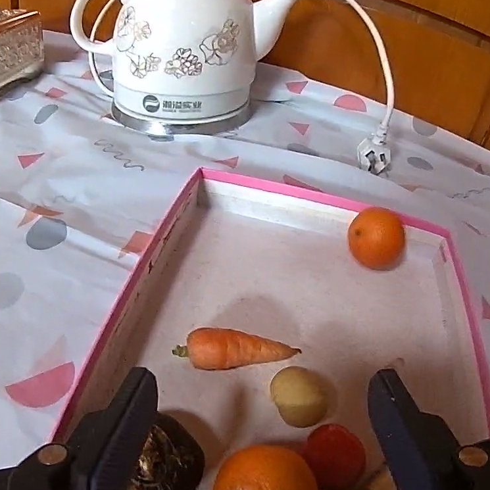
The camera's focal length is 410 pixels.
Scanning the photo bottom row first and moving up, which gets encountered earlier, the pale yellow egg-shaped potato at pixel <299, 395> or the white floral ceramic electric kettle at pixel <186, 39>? The pale yellow egg-shaped potato
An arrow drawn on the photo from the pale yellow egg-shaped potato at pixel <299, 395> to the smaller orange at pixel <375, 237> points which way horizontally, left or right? Right
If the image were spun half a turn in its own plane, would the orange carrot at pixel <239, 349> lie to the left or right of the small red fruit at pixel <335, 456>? Right
